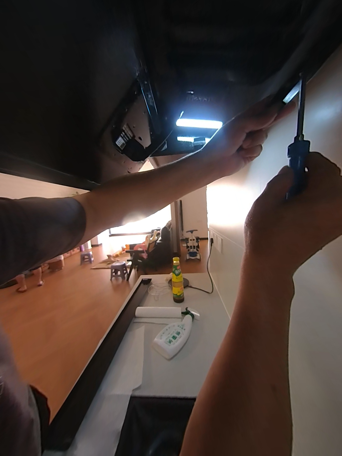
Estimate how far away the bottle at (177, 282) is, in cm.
86.6
